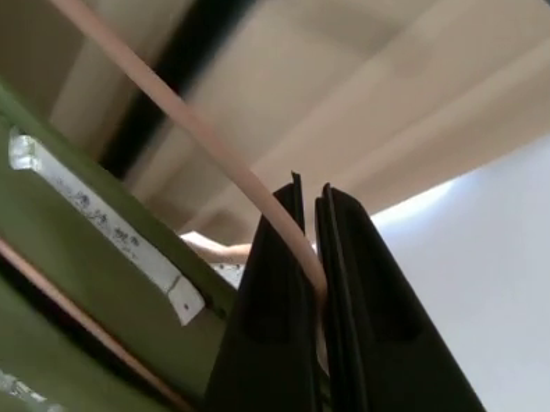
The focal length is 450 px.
> How far from the surface at (x=298, y=21) is the surface at (x=198, y=38)?
Approximately 12.2 cm
> how far the surface at (x=481, y=50) from the surface at (x=287, y=56)
Approximately 27.2 cm
> Distance of the surface at (x=134, y=32) from the lens?
Approximately 52.9 cm
> How far does the camera sit from the surface at (x=493, y=202)?
Approximately 89.2 cm
> what is distance of the surface at (x=354, y=11) to the camera
Approximately 53.2 cm
